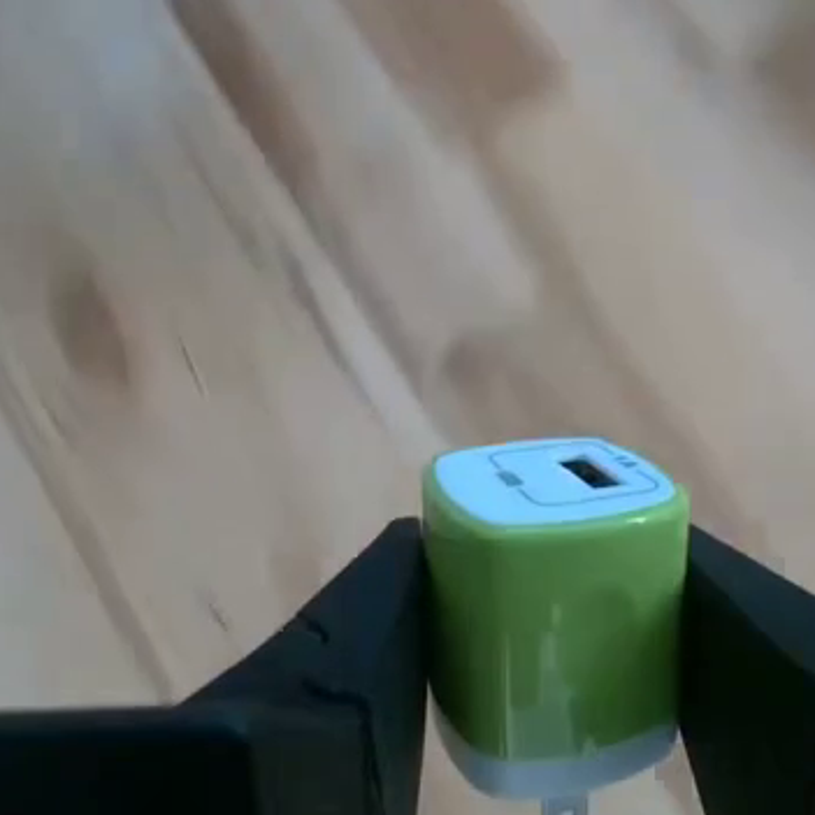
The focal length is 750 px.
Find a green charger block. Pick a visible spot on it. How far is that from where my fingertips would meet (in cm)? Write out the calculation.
Where the fingertips would meet: at (559, 551), depth ≈ 10.9 cm
Green charger block: at (553, 514), depth ≈ 8.2 cm
Ahead = object depth - fingertip depth = 8.2 - 10.9 = -2.7 cm
Right of the fingertips ≈ -0.3 cm
Down from the fingertips ≈ -0.9 cm
Distance = √(ahead² + right² + down²) = √((-2.7)² + (-0.3)² + (-0.9)²) = 2.9 cm
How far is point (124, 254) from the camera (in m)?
0.21
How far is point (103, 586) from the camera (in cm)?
19.0
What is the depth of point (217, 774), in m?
0.04
